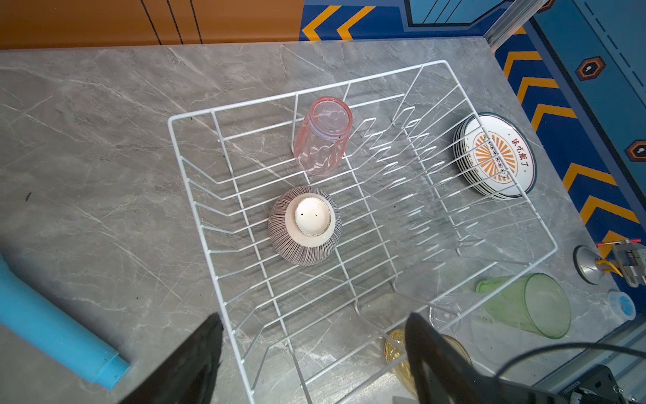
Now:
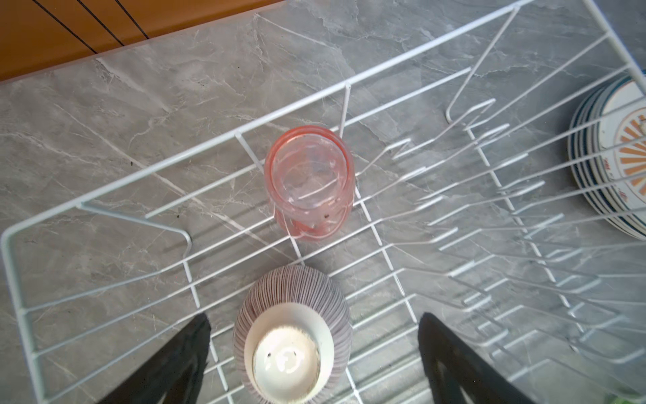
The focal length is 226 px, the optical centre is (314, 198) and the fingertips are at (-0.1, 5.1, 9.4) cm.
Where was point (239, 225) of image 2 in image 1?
[265, 166]
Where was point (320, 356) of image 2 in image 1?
[330, 213]
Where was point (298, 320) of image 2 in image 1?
[318, 197]
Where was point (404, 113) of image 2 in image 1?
[369, 115]
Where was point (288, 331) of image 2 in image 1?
[313, 200]
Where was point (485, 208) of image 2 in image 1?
[413, 175]
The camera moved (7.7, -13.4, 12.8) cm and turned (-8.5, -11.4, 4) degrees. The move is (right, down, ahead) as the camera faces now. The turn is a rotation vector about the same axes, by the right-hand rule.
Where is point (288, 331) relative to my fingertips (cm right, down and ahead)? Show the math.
Same point in image 1: (313, 200)
Lens distortion: small
Without the rotation = (313, 200) rotated by (8.5, 11.4, -4) degrees = (358, 164)
Disparity in y = 164 - 331 = -167 px
Pixels from centre = 164 - 198 = -34 px
Depth = (focal length · move down - pixels from centre · move ahead) / disparity = (226 · (-13.4) - (-34) · 12.8) / (-167) = (-3028.4 - (-435.2)) / (-167) = -2593.2 / (-167) = 15.5 cm
Right of the camera ≈ -1.8 cm
Down from the camera ≈ 8.5 cm
Offset = (right, down, depth) - fingertips = (-1.8, 8.5, 15.5) - (-0.1, 5.1, 9.4) = (-1.7, 3.4, 6.1) cm
Would the fingertips close on that exact spot? no
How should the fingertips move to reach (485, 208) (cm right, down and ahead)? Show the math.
Same point in image 1: (413, 175)
Lens distortion: small
Without the rotation = (413, 175) rotated by (8.5, 11.4, -4) degrees = (473, 126)
Disparity in y = 126 - 208 = -82 px
Pixels from centre = 126 - 198 = -72 px
Depth = (focal length · move down - pixels from centre · move ahead) / disparity = (226 · (-13.4) - (-72) · 12.8) / (-82) = (-3028.4 - (-921.6)) / (-82) = -2106.8 / (-82) = 25.7 cm
Right of the camera = (x - centre x) · depth / focal length = (485 - 314) · 25.7 / 226 = 19.4 cm
Down from the camera = (y - centre y) · depth / focal length = (208 - 198) · 25.7 / 226 = 1.1 cm
Offset = (right, down, depth) - fingertips = (19.4, 1.1, 25.7) - (-0.1, 5.1, 9.4) = (19.5, -4.0, 16.3) cm
Would the fingertips close on that exact spot? no
